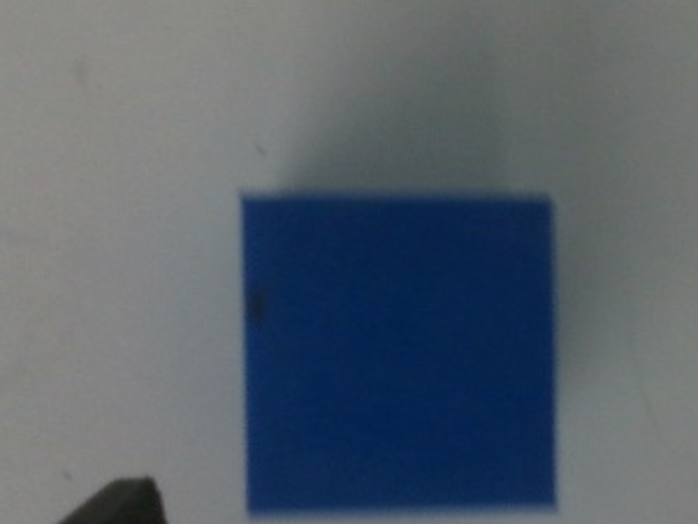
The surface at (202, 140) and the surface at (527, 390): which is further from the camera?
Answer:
The surface at (202, 140)
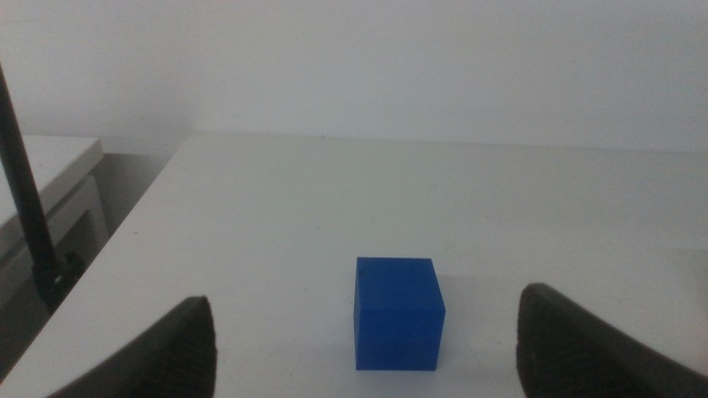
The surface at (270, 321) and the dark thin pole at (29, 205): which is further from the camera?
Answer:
The dark thin pole at (29, 205)
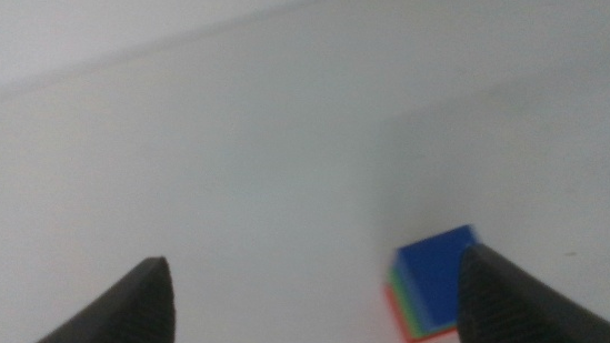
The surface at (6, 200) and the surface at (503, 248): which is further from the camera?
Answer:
The surface at (6, 200)
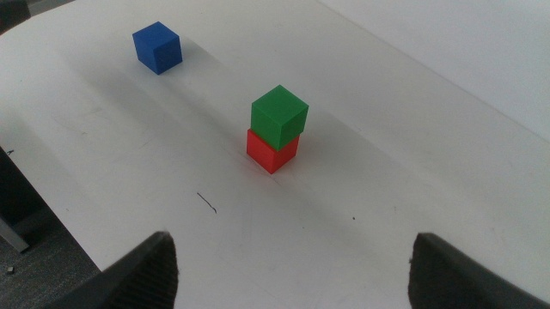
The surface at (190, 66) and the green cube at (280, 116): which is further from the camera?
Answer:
The surface at (190, 66)
